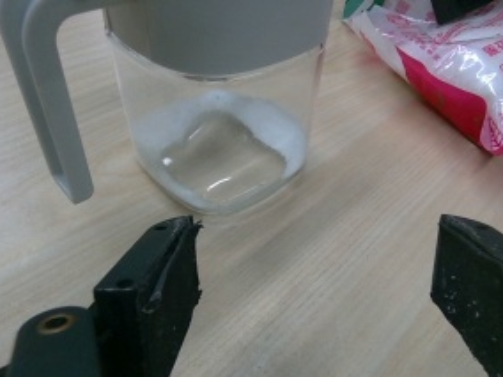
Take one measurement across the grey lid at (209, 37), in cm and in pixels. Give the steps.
Actual span ≈ 7.1 cm
Edges: (117, 37), (325, 37)
Span in pixels = 325 - 117 = 208 px
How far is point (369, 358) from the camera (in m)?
0.133
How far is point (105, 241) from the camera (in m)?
0.156
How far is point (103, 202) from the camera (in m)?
0.171
